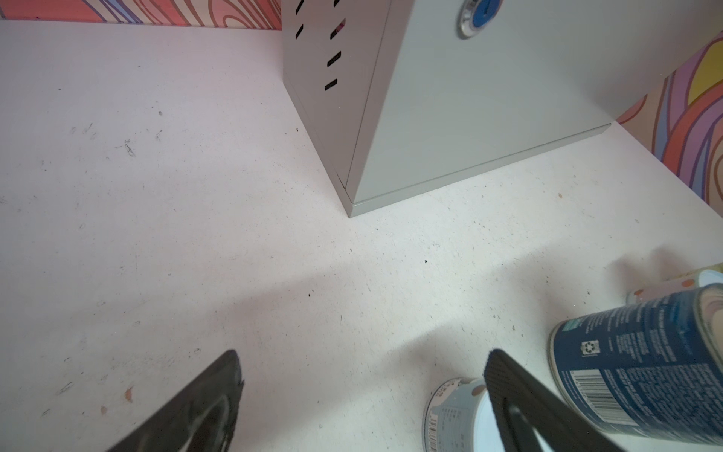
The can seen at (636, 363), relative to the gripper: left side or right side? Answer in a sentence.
The side of the gripper that the can seen at (636, 363) is on is the right.
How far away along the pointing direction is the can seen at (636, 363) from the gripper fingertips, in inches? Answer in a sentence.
The can seen at (636, 363) lies ahead of the gripper tips, along the gripper axis, by 1.9 in.
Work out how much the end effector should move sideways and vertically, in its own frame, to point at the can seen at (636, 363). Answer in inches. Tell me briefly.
It's 7.3 in right and 2.7 in down.
